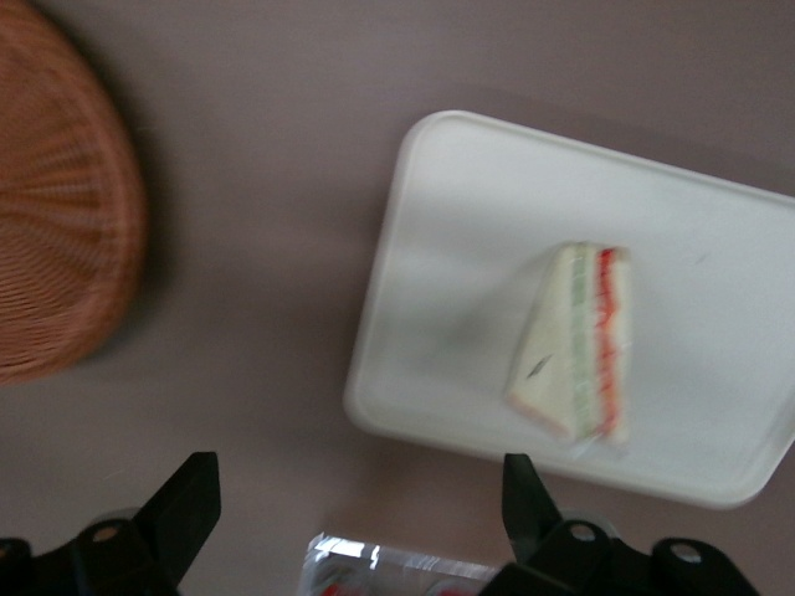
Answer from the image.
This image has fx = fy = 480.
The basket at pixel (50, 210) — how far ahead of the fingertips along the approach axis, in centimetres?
21.6

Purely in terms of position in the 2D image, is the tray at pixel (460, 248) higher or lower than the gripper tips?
higher

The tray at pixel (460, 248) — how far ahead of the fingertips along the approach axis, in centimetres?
21.9

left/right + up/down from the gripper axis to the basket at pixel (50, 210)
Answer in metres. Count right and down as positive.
-0.251, -0.089

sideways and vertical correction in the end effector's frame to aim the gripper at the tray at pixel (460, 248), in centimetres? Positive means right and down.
5.9, -6.0

